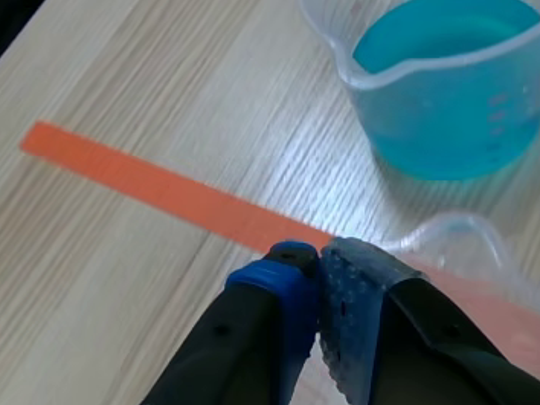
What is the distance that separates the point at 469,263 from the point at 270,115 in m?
0.12

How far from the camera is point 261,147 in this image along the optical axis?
285 mm

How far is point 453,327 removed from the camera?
9.1 centimetres

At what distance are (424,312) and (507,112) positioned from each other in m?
0.13

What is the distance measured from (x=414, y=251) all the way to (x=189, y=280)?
0.10m

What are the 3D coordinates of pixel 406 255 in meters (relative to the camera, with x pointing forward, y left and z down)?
(0.237, -0.054, 0.021)

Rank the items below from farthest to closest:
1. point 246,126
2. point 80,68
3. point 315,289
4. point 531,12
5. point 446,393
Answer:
1. point 80,68
2. point 246,126
3. point 531,12
4. point 315,289
5. point 446,393

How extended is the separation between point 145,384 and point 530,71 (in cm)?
18.3

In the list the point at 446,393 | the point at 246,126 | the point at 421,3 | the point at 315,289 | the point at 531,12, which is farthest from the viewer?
the point at 246,126

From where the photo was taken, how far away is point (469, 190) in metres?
0.24

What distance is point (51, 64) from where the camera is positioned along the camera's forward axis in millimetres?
363

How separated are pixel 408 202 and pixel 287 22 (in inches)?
5.03

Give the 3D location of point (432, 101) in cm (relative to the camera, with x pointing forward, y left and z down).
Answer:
(18.8, -5.0, -3.1)

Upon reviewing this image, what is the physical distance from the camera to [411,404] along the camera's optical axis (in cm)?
9.3

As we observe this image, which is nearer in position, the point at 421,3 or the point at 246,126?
the point at 421,3

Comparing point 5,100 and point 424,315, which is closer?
point 424,315

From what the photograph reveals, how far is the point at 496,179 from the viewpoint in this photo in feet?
0.79

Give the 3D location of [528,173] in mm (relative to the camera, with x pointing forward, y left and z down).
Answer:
(239, -103, -11)

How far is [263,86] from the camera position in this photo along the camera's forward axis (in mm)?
304

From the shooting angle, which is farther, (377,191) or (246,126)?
(246,126)

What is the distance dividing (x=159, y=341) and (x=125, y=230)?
0.06 meters

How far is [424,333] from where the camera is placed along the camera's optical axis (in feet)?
0.29

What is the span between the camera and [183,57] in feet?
1.09
